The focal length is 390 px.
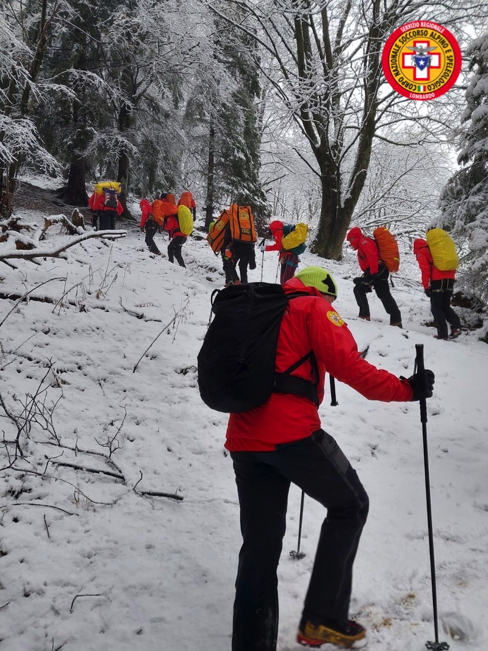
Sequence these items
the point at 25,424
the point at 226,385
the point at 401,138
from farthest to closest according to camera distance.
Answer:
the point at 401,138 → the point at 25,424 → the point at 226,385

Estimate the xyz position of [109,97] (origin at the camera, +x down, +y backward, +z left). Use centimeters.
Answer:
(-821, -1403, 484)

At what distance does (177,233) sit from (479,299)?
707 cm

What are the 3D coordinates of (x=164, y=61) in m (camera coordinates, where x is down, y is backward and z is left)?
(-9.56, -14.14, 2.89)

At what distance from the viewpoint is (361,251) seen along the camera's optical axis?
7.40 m

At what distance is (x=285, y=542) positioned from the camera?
9.66 ft

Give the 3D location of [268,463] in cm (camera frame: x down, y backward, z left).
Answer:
(72, -202, -13)

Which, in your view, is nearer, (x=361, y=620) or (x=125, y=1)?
(x=361, y=620)

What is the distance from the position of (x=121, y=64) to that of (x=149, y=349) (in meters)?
13.8

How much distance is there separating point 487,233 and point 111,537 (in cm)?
693

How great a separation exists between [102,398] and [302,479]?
2.85 m

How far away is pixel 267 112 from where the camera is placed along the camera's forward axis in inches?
827

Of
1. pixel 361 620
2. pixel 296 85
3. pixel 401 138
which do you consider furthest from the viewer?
pixel 401 138

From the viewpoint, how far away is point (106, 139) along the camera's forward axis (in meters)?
13.7

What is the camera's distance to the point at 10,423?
3.43 metres

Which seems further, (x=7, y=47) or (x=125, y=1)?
(x=125, y=1)

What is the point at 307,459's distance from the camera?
193cm

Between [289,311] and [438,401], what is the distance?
157 inches

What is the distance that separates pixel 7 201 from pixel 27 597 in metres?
9.55

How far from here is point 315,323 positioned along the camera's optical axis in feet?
6.58

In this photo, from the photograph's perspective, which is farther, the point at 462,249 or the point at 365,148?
the point at 365,148

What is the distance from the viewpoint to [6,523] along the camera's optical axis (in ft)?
8.52

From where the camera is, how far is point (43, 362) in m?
4.34
